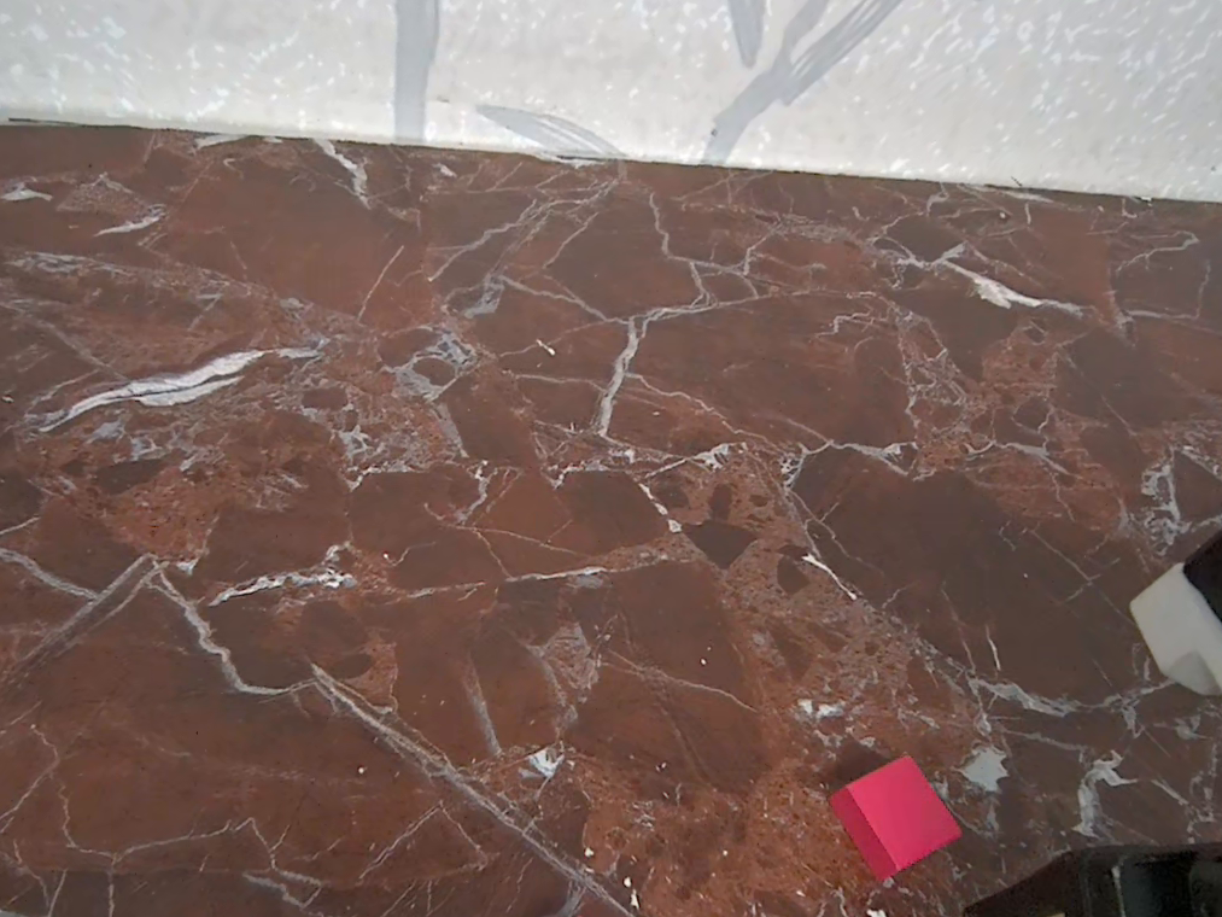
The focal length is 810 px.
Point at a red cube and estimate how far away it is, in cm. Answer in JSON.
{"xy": [895, 813], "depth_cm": 28.5}
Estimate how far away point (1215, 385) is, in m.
0.457
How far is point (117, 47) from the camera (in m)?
0.468
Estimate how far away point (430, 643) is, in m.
0.315
